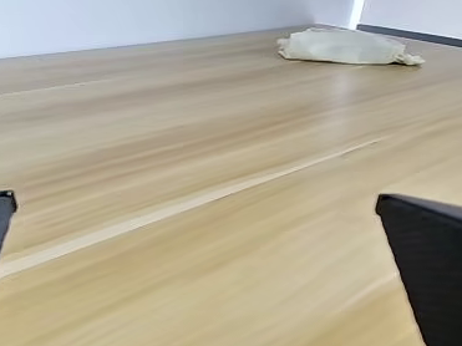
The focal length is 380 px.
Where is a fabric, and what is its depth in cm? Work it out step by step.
Location: (328, 45)
Opposite edges: (278, 41), (403, 50)
Size in pixels = √((403 - 278)² + (50 - 41)²) = 125 px
Real size ≈ 20.0 cm
Distance = focal length × real size / size in pixels = 380 × 20.0 / 125 = 60.8 cm
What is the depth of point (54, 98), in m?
0.462
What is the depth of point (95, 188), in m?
0.300
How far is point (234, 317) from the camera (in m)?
0.200
